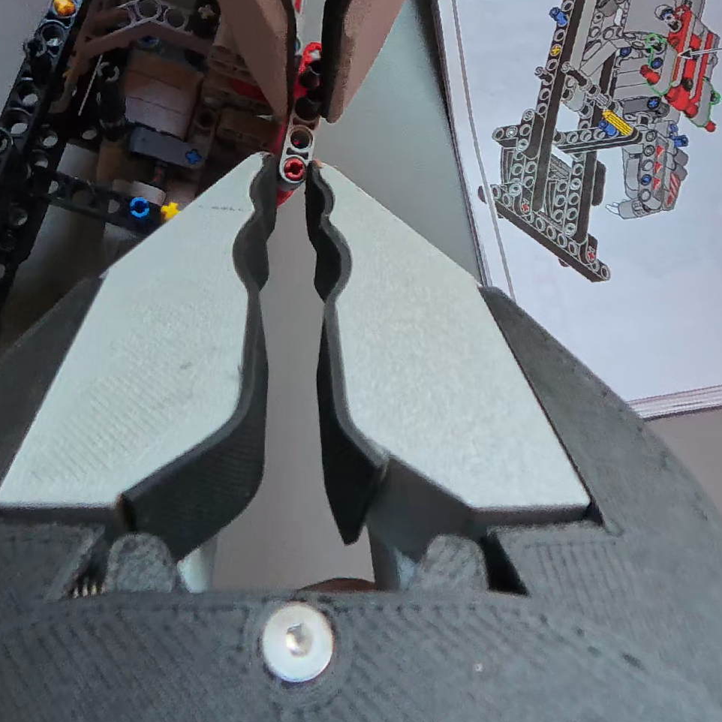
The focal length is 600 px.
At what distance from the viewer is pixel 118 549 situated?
63mm

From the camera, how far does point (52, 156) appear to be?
13.7 cm

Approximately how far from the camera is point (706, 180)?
20.6 cm

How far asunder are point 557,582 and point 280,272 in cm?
14.1

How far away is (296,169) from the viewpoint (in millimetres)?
139

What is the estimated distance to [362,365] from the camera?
0.274ft

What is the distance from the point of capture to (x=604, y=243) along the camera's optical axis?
0.202m

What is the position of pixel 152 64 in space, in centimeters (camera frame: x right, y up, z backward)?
(-5.6, 8.0, -14.4)

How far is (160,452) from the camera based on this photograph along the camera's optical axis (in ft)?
0.234

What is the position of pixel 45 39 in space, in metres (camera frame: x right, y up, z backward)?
(-0.076, 0.077, -0.126)

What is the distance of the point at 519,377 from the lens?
0.085 metres

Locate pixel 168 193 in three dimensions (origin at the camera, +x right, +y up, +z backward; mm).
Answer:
(-55, 49, -163)

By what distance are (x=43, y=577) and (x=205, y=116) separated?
133mm

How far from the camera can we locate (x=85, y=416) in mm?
74

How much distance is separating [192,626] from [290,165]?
0.106 metres
